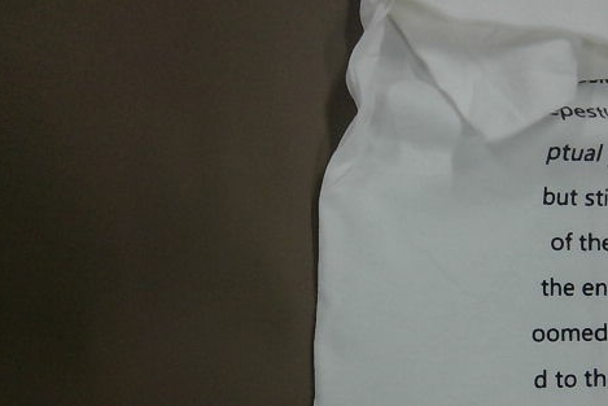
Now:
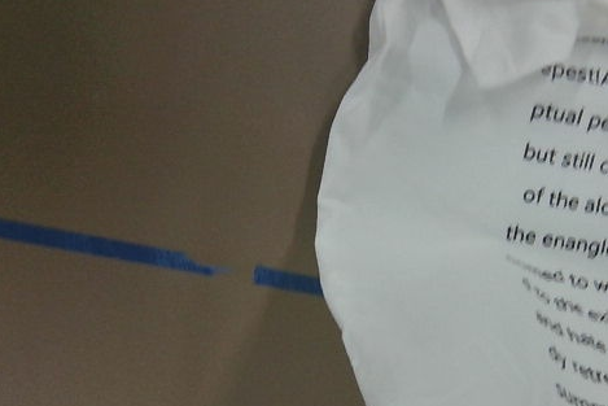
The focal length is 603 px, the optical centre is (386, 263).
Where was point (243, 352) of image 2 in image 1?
out of view
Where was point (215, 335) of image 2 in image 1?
out of view
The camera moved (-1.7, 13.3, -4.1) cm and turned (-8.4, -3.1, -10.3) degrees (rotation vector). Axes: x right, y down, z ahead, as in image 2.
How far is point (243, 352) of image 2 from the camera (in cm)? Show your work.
Same point in image 1: out of view, so can't triangulate
Depth ≈ 32.2 cm
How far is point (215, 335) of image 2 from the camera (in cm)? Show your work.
Same point in image 1: out of view, so can't triangulate
Depth ≈ 31.9 cm
